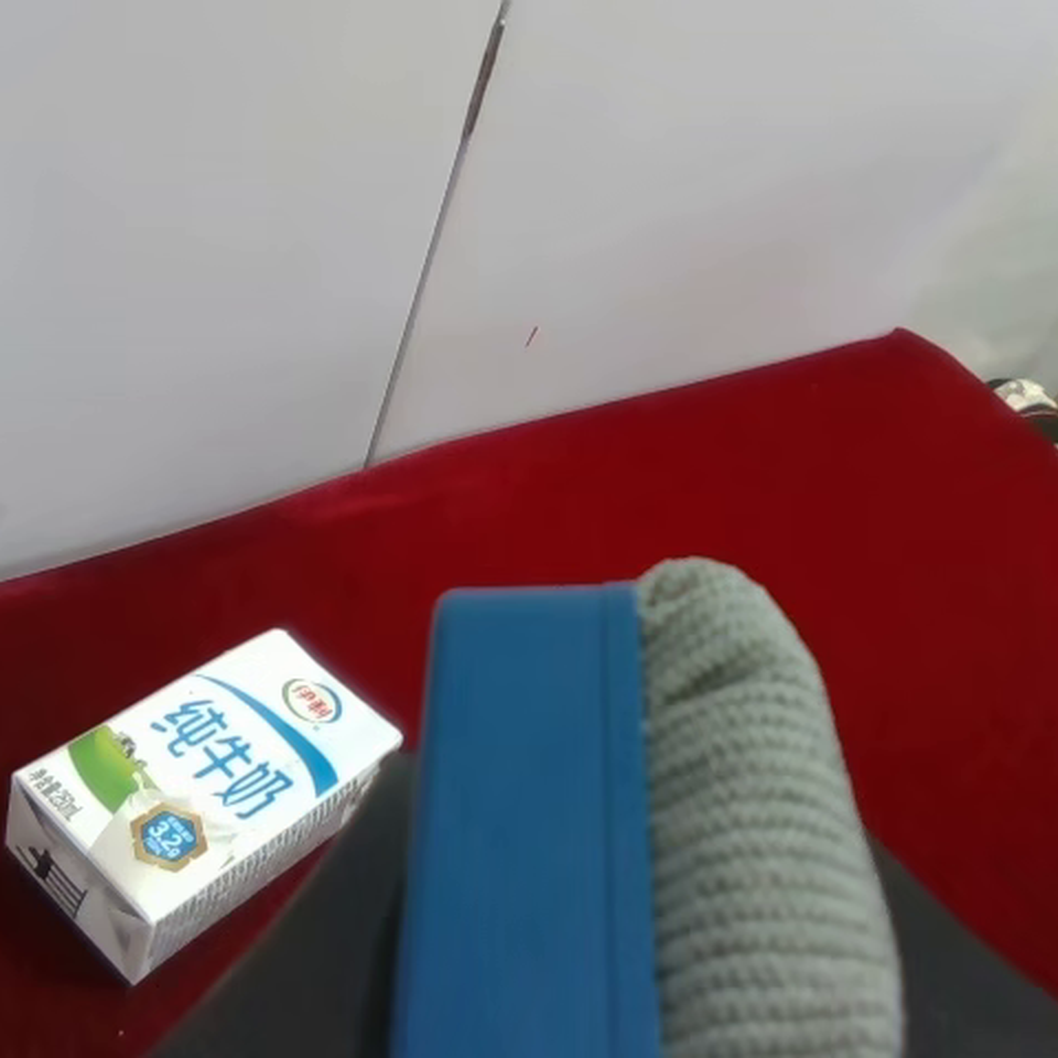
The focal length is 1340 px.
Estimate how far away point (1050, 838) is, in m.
0.58
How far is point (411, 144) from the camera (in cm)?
50.3
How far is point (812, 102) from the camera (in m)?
0.66
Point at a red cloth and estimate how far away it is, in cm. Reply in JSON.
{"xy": [1041, 682], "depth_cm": 65.9}
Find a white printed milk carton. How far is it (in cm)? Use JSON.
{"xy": [155, 821], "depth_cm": 40.0}
